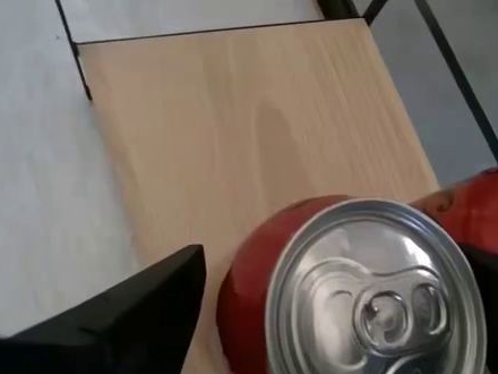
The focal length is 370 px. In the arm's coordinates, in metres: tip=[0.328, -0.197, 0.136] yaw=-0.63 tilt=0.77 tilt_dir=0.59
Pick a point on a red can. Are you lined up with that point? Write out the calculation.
Red can: at (355, 300)
Spot straight below the gripper: (326, 264)
Offset right in the image: about -0.005 m (measured in the arm's xy plane; from this camera angle, the point appears right of the landing spot)
Offset up in the image: about -0.012 m
Image right, in the arm's axes = (cos(yaw), sin(yaw)) = (cos(-0.63), sin(-0.63)) = (0.808, -0.589)
Image up, in the arm's axes = (-sin(yaw), cos(yaw)) = (0.589, 0.808)
Move = offset right * image right + offset up * image up = -0.005 * (0.808, -0.589) + (-0.012) * (0.589, 0.808) = (-0.011, -0.007) m
Target = tip + move = (0.328, -0.197) + (-0.011, -0.007) = (0.317, -0.204) m
Distance to move = sqrt((-0.011)^2 + (-0.007)^2) = 0.013 m
Lined up (within 0.02 m)? 0.013 < 0.02, so yes
